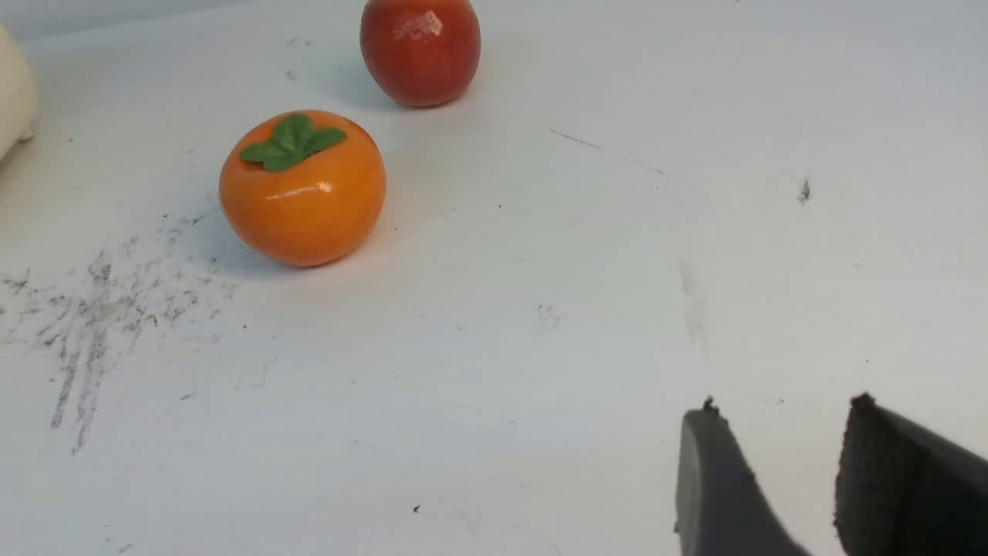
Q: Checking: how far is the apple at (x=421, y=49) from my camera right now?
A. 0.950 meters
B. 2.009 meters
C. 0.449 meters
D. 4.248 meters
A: C
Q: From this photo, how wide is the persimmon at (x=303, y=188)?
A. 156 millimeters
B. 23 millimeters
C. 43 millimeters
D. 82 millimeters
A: D
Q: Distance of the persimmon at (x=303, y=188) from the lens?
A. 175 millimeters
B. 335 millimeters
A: B
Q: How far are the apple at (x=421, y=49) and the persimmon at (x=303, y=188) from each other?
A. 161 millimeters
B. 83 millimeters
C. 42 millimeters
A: A
